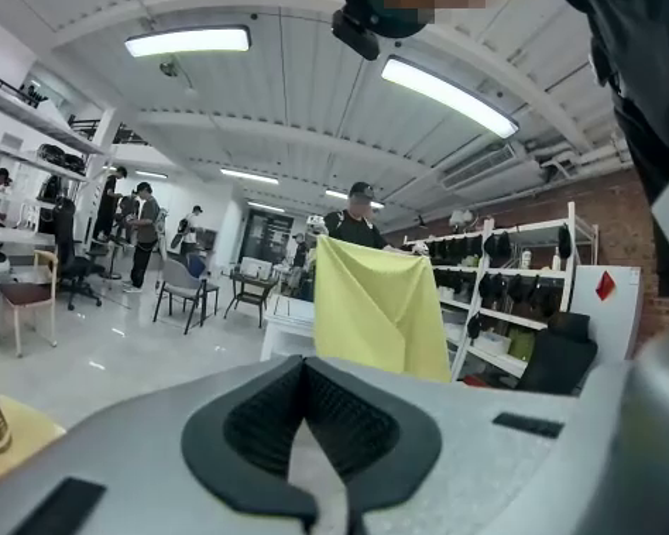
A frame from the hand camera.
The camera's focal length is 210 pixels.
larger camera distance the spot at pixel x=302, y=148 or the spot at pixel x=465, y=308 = The spot at pixel x=302, y=148
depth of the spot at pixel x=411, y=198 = 4.13 m
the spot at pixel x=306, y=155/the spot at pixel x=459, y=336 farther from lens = The spot at pixel x=306, y=155
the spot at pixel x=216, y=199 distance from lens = 3.77 m
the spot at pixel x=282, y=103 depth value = 2.12 m
